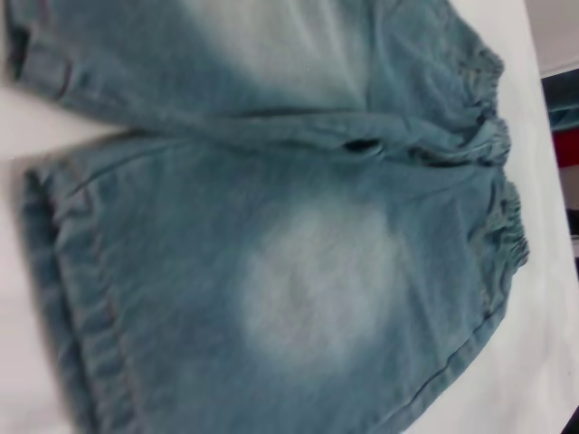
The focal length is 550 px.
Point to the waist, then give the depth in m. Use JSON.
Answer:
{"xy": [507, 234], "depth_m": 0.566}

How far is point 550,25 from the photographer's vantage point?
1.030 meters

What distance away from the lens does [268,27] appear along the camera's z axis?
323 millimetres

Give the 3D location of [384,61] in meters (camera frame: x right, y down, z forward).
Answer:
(0.078, -0.122, 0.429)

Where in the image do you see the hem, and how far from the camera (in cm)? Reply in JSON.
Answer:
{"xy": [64, 298], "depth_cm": 20.2}

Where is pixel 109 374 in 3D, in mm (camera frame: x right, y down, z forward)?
(-66, 59, 210)

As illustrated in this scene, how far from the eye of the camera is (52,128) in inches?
8.36

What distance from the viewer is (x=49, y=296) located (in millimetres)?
199

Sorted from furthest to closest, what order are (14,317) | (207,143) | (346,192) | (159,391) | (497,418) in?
(497,418) > (346,192) > (207,143) > (159,391) > (14,317)

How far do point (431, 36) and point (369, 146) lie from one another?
219 mm

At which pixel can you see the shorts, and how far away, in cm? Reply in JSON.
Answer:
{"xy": [317, 272], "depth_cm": 32.0}

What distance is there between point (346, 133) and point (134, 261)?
0.136 meters

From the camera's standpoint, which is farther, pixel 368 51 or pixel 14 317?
pixel 368 51

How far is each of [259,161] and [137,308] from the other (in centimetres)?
11.0

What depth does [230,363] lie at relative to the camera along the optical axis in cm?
25.8

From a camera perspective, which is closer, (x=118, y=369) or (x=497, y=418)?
(x=118, y=369)

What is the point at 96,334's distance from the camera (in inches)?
8.15

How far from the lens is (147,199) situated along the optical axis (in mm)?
235

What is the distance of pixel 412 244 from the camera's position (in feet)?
1.352

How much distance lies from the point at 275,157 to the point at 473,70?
0.343m
